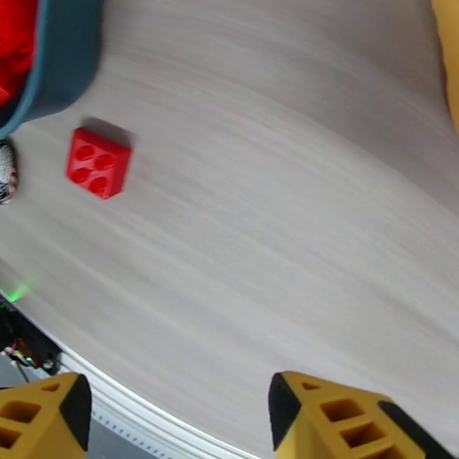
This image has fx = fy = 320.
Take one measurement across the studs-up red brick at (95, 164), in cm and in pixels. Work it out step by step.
Physical size: about 3.5 cm
Edge pixels: (85, 189), (107, 140)
Size in pixels = sqrt((107 - 85)^2 + (189 - 140)^2) = 54 px
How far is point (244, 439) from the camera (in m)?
0.268
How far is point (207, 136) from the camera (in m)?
0.175
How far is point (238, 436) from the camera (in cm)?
26.9
